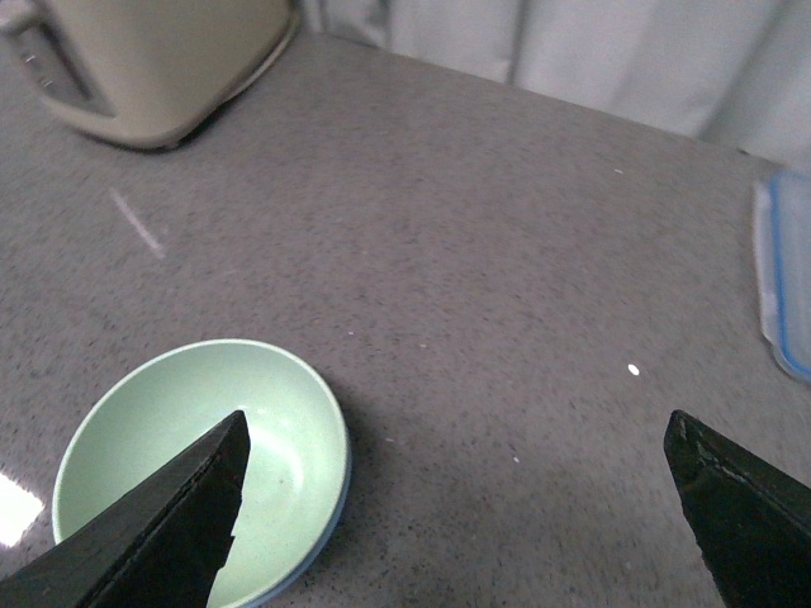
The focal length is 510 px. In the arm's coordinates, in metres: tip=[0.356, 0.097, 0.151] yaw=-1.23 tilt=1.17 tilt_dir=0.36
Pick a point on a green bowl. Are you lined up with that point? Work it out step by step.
Green bowl: at (165, 437)
Where the gripper would land if it went straight down: (431, 587)
Error right in the picture ≈ -0.152 m
Error up in the picture ≈ 0.070 m
Picture right, in the arm's axes = (cos(yaw), sin(yaw)) = (cos(-1.23), sin(-1.23)) = (0.334, -0.942)
Picture up, in the arm's axes = (-sin(yaw), cos(yaw)) = (0.942, 0.334)
Move = error right × picture right + error up × picture up = -0.152 × (0.334, -0.942) + 0.070 × (0.942, 0.334) = (0.015, 0.167) m
New position = tip + move = (0.356, 0.097) + (0.015, 0.167) = (0.371, 0.264) m
Length of the move = √(0.015² + 0.167²) = 0.168 m
Lined up (within 0.02 m)? 0.168 ≥ 0.02, so no
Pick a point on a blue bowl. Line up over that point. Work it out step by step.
Blue bowl: at (327, 528)
Where the gripper would land if it went straight down: (431, 587)
Error right in the picture ≈ -0.048 m
Error up in the picture ≈ 0.014 m
Picture right, in the arm's axes = (cos(yaw), sin(yaw)) = (cos(-1.23), sin(-1.23)) = (0.334, -0.942)
Picture up, in the arm's axes = (-sin(yaw), cos(yaw)) = (0.942, 0.334)
Move = error right × picture right + error up × picture up = -0.048 × (0.334, -0.942) + 0.014 × (0.942, 0.334) = (-0.003, 0.050) m
New position = tip + move = (0.356, 0.097) + (-0.003, 0.050) = (0.353, 0.147) m
Length of the move = √((-0.003)² + 0.050²) = 0.050 m
Lined up before the move (within 0.02 m)? 0.050 ≥ 0.02, so no
